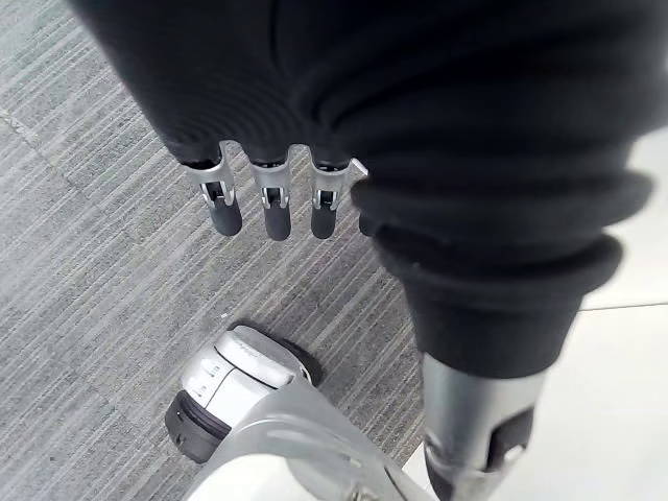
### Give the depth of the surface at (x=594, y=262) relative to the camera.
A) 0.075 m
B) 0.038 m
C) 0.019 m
A

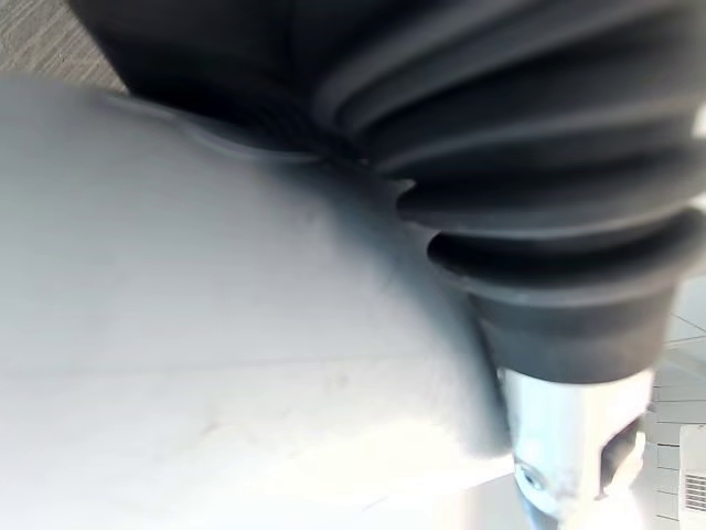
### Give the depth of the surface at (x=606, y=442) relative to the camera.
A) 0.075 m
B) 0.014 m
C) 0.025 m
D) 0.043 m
A

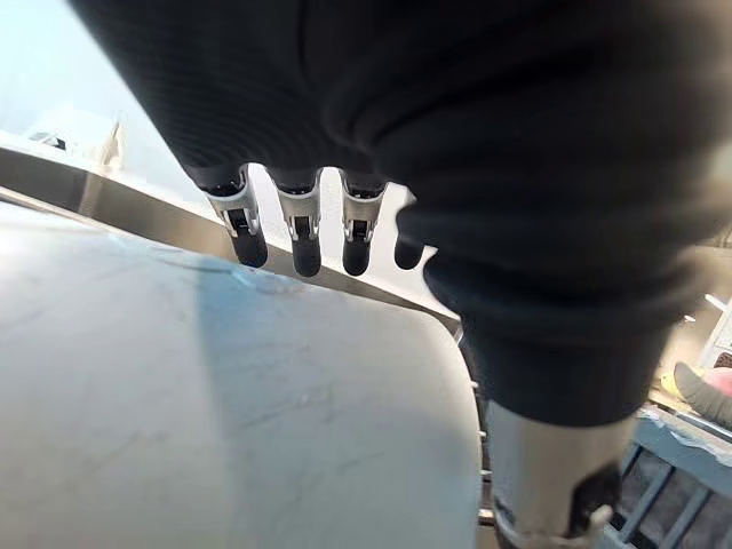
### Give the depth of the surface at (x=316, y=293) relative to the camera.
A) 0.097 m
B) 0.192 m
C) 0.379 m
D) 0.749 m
A

